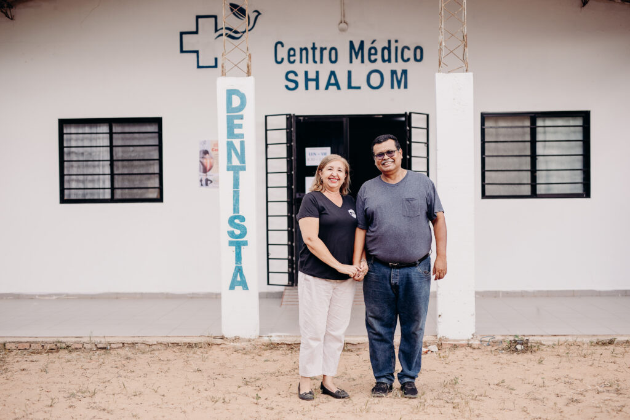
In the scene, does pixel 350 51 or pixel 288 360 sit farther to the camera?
pixel 350 51

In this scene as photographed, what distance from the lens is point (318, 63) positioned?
7.99m

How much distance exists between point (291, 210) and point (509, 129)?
10.8ft

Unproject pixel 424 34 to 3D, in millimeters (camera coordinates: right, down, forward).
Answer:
(1531, -2467, 7961)

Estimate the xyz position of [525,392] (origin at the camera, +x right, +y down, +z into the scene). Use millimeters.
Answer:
(1667, 1449, 4504)

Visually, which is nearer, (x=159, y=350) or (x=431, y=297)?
(x=159, y=350)

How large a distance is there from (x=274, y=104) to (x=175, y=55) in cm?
158

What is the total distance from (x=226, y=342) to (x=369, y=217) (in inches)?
95.6

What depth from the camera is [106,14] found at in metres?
8.06

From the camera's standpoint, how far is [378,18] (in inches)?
313

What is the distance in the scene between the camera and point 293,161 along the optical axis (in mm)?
7633

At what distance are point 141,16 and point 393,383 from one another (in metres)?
6.20

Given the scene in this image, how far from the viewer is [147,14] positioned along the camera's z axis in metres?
8.05

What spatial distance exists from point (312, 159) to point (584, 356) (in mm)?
4248

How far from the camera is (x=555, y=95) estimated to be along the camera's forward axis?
313 inches

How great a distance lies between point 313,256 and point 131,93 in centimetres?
507

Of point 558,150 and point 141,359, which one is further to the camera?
point 558,150

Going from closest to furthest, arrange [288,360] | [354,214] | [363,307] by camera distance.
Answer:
[354,214] < [288,360] < [363,307]

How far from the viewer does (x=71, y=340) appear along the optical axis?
5.87 metres

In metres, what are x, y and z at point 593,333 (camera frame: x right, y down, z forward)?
(2.88, 1.28, 5.87)

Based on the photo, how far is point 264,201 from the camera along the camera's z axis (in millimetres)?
8133

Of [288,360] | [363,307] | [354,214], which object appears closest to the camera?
[354,214]

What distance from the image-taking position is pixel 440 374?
197 inches
